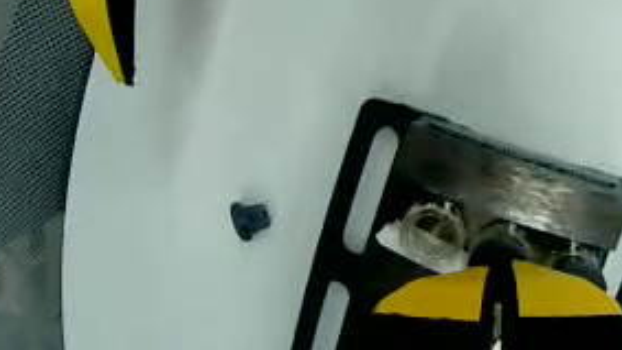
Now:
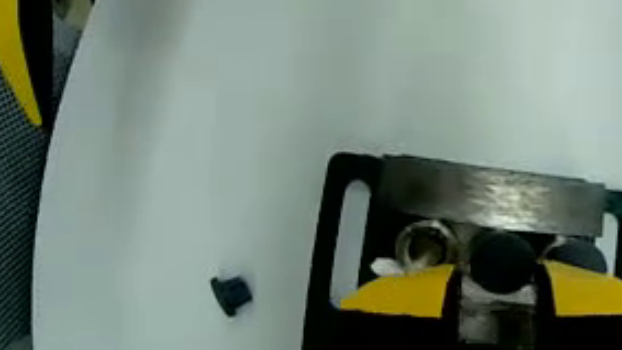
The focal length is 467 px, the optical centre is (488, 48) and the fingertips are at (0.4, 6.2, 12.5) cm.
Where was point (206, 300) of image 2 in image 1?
[224, 224]
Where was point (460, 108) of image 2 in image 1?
[501, 77]
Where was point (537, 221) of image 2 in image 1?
[552, 221]
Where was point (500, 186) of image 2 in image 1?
[522, 178]
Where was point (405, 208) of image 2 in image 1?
[420, 182]
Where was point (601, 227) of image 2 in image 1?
[619, 233]
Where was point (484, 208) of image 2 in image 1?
[501, 198]
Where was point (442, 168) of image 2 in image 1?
[467, 148]
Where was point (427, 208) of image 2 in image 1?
[442, 187]
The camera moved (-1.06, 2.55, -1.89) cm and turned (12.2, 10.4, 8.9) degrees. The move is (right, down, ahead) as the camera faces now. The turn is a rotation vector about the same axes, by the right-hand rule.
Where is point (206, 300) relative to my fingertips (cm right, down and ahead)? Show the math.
In image 1: (224, 224)
Lens distortion: too large to triangulate
Estimated depth ≈ 16.0 cm
Right of the camera ≈ -12.8 cm
Down from the camera ≈ 11.4 cm
Offset = (right, down, depth) - fingertips = (-12.8, 11.4, 16.0) - (0.4, 6.2, 12.5) = (-13.2, 5.2, 3.5) cm
Would closing now pinch that exact spot? no
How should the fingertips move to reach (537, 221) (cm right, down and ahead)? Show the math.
In image 1: (552, 221)
Lens distortion: small
With the camera's turn undone = (552, 221) rotated by (-12.2, -10.4, -8.9) degrees = (506, 335)
Shift in y = 335 - 221 = 114 px
Pixels from centre = 335 - 48 = 287 px
Depth = (focal length × move down - pixels from centre × move ahead) / shift = (467 × 2.55 - 287 × (-1.89)) / 114 = (1190.85 - (-542.43)) / 114 = 1733.28 / 114 = 15.2 cm
Right of the camera ≈ 1.7 cm
Down from the camera ≈ 5.9 cm
Offset = (right, down, depth) - fingertips = (1.7, 5.9, 15.2) - (0.4, 6.2, 12.5) = (1.3, -0.3, 2.7) cm
Would closing now pinch that exact spot? no
